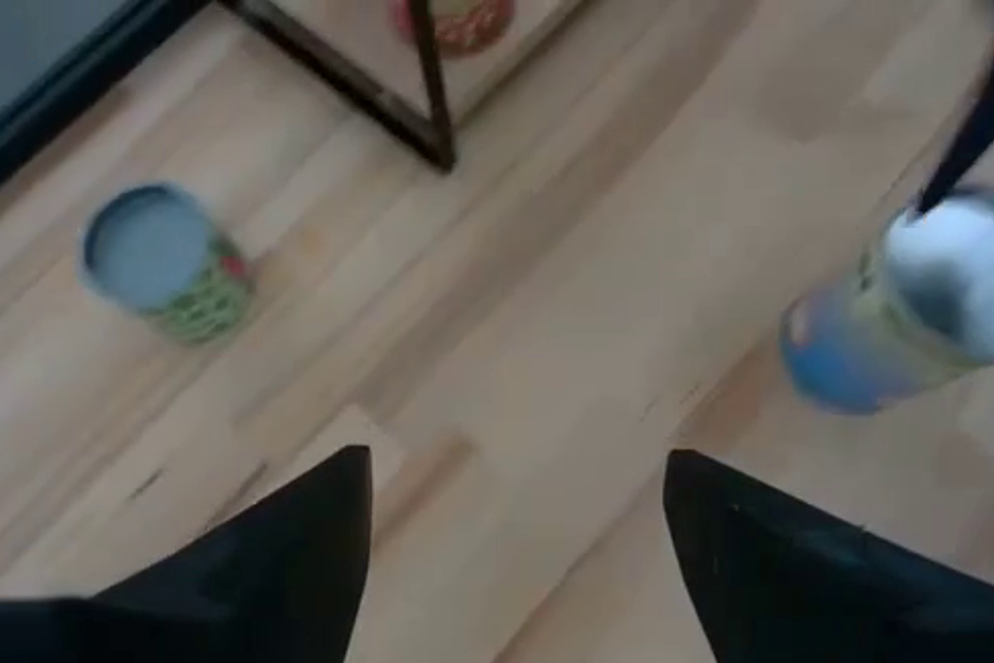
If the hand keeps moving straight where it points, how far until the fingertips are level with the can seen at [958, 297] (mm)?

about 126 millimetres

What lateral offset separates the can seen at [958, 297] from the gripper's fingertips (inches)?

6.2 inches right

